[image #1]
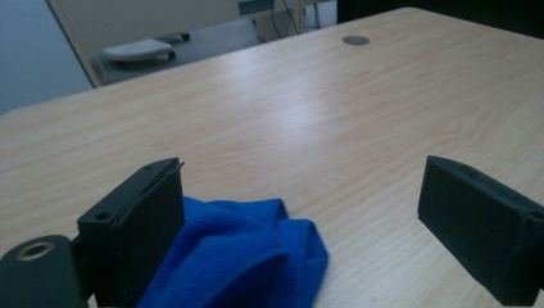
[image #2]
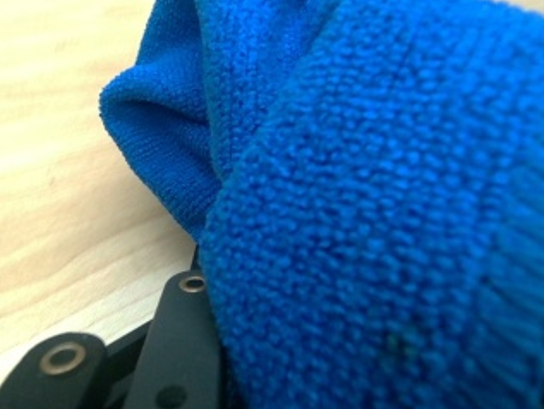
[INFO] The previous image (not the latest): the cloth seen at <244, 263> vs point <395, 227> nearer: the cloth seen at <244, 263>
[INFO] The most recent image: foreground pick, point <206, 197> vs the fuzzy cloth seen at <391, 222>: the fuzzy cloth seen at <391, 222>
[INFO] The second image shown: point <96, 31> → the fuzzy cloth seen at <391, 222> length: 23.3 centimeters
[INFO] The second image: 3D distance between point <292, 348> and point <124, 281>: 9.9 centimeters
